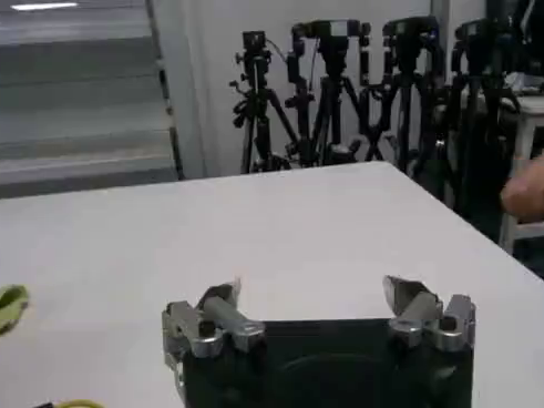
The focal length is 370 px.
From where the picture was taken, the point at x=300, y=296 is about 34.8 cm away.
The camera is separated from the point at x=525, y=48 by 134.1 cm.
When the point at x=413, y=205 and the point at x=93, y=34 are compared by distance to the camera, the closer is the point at x=413, y=205.
The point at x=93, y=34 and the point at x=495, y=73 are 124.6 cm apart.
